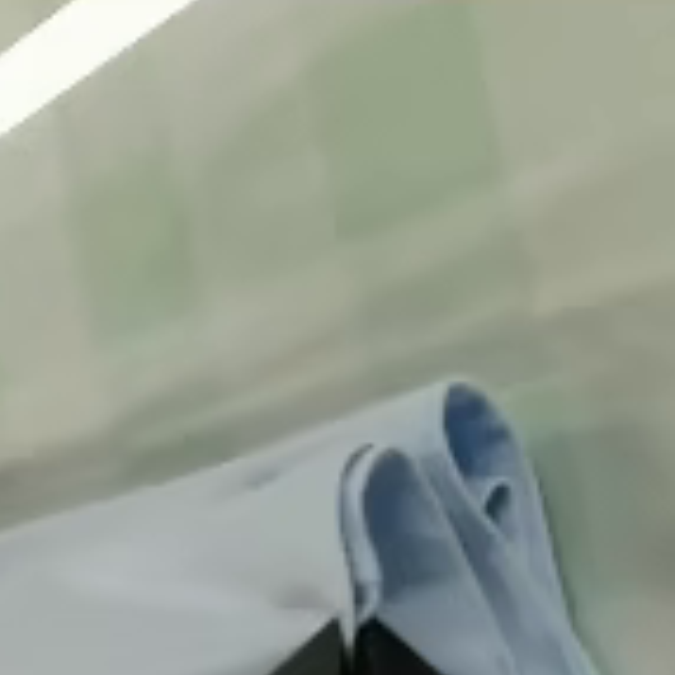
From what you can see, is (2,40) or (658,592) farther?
(2,40)

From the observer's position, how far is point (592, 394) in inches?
7.31

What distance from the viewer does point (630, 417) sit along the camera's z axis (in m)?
0.181

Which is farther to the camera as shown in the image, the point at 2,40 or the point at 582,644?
the point at 2,40

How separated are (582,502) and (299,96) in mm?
101

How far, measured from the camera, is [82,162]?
0.267 m

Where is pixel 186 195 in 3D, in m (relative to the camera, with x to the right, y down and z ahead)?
(-0.034, -0.031, 0.245)

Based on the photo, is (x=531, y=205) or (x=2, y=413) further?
(x=2, y=413)

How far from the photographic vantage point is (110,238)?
26.0 centimetres

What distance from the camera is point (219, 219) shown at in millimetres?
239

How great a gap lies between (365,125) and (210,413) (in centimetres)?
7.1

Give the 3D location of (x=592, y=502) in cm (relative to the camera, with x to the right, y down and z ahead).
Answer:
(4.4, 2.8, 18.4)

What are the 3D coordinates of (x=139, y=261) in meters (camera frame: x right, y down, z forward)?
(-0.046, -0.017, 0.254)

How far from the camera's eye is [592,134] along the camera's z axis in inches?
7.41

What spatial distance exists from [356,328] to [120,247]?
0.235 feet

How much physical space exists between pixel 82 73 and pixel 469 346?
5.01 inches

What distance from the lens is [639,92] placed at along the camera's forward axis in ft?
0.604

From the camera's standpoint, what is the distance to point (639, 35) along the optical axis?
0.607 feet

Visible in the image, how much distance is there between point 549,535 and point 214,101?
11.9cm

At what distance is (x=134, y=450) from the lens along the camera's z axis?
25.5cm

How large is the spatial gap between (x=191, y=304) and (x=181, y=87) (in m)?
0.048
